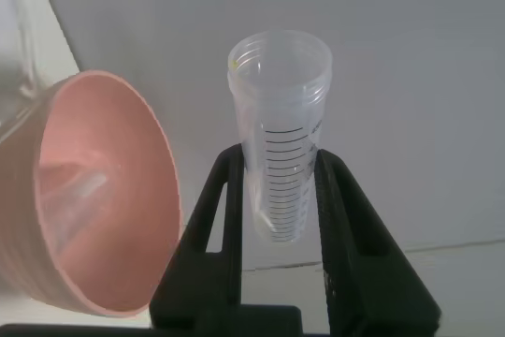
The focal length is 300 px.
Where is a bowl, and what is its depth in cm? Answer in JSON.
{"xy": [96, 196], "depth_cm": 23.3}
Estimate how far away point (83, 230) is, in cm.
22.1
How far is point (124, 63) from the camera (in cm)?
27.2
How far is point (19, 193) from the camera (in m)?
0.13
